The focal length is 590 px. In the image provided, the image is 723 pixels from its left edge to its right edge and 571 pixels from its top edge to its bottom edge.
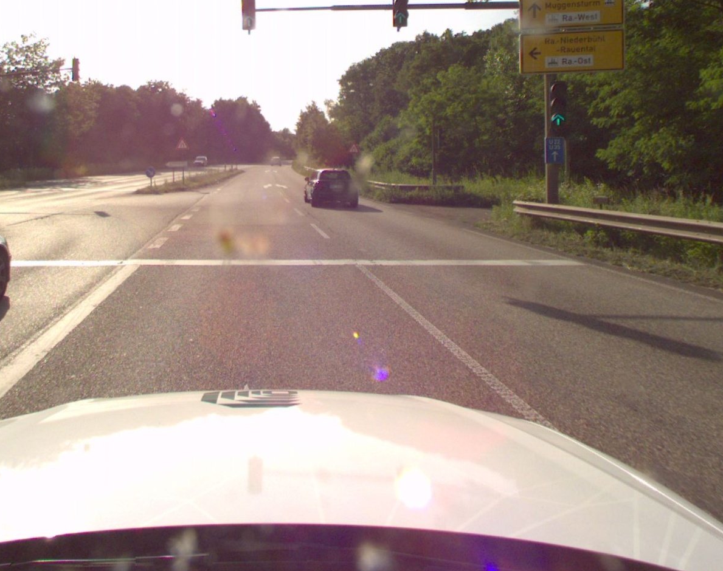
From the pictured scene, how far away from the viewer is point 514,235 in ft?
45.1

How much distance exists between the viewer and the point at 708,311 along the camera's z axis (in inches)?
283

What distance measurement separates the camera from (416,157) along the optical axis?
42.3m

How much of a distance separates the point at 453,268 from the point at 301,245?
325 centimetres

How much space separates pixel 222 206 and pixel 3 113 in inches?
1571

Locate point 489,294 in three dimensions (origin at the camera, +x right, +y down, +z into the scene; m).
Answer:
(1.45, 0.05, 7.65)

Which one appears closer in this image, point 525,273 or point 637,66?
point 525,273

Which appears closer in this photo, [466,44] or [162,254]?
[162,254]

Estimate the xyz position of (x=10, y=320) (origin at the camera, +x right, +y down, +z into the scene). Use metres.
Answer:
(-3.50, 0.40, 5.51)

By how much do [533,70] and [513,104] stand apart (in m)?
27.1

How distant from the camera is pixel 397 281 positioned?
8233 millimetres

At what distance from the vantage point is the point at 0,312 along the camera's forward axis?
583cm

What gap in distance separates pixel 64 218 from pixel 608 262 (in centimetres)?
1363

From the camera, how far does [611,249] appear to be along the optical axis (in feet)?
37.7

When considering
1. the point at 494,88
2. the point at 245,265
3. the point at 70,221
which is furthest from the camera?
the point at 494,88

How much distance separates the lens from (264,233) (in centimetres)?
1332

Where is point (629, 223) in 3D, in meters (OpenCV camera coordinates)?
(4.41, -1.12, 11.13)

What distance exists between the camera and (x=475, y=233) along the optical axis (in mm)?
14200

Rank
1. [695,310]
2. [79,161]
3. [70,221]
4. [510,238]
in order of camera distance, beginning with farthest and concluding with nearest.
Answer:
[79,161] > [70,221] > [510,238] > [695,310]

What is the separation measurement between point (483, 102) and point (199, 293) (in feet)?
117

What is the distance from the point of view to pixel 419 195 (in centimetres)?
2473

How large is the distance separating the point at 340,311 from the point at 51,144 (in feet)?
181

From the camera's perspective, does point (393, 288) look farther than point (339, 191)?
No
